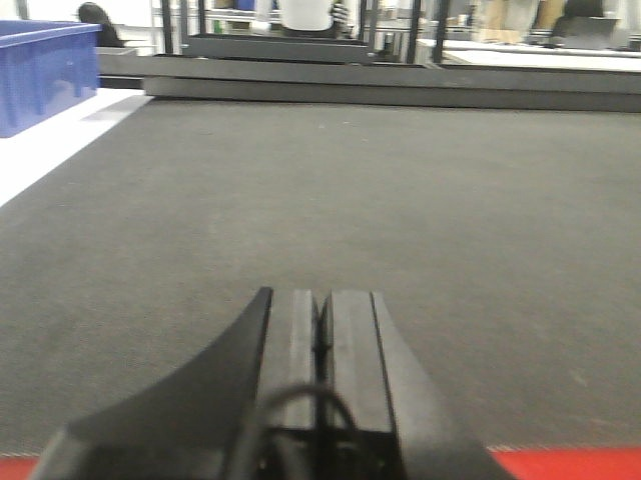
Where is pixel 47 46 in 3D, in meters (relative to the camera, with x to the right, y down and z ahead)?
(-0.522, -0.344, 1.005)

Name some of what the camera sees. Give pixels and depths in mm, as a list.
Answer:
- bin (45, 70): 1006 mm

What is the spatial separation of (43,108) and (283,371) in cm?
109.4

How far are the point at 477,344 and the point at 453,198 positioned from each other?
0.310 meters

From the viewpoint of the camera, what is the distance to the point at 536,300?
0.385 metres

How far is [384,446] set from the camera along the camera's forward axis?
0.072 meters

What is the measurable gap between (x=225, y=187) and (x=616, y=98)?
1.301 meters

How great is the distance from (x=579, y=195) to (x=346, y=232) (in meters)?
0.347

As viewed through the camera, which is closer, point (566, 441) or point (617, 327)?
point (566, 441)

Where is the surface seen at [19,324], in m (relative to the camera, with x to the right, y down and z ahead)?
(-0.193, 0.071, 0.335)

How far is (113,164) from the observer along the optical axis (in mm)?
718

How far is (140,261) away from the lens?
42.7cm

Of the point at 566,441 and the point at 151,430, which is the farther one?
the point at 566,441

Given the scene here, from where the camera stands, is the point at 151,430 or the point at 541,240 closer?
the point at 151,430

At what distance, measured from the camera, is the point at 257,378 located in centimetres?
8.5

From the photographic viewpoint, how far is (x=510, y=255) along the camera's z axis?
0.459 meters

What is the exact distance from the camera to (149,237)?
474 millimetres

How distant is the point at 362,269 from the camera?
0.425m
